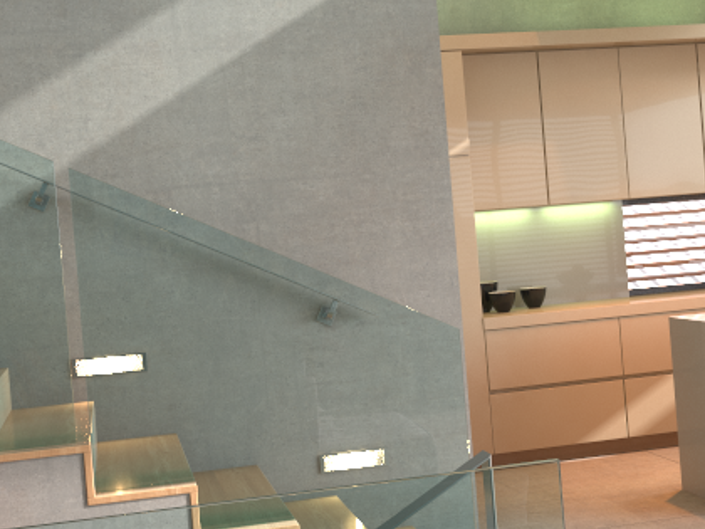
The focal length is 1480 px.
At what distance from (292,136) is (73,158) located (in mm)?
912

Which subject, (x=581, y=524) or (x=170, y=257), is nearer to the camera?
(x=170, y=257)

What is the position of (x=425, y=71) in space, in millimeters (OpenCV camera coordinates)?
(323, -853, 6542)

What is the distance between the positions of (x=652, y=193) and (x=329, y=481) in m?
4.54

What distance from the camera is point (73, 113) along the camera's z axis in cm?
631

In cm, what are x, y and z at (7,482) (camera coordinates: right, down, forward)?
(-109, 69, 490)

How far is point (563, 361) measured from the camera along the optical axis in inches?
345

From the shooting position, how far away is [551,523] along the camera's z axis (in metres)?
3.08

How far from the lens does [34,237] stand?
4989 mm

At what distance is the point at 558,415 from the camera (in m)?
8.78

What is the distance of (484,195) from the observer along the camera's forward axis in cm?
892

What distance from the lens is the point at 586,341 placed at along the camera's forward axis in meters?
8.80

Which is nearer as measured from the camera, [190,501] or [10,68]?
[190,501]

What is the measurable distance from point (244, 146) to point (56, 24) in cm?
91

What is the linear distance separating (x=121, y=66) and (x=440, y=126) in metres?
1.38

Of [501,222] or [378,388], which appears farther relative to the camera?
[501,222]

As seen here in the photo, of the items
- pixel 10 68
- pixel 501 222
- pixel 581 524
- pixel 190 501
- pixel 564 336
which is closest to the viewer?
pixel 190 501

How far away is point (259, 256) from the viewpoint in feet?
16.7

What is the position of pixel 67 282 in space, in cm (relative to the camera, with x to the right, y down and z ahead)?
(-116, 7, 631)

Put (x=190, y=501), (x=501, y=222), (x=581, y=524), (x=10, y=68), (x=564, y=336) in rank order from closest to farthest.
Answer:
(x=190, y=501)
(x=10, y=68)
(x=581, y=524)
(x=564, y=336)
(x=501, y=222)

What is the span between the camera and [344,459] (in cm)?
516

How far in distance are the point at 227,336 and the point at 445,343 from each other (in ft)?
2.47

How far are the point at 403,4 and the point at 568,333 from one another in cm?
294
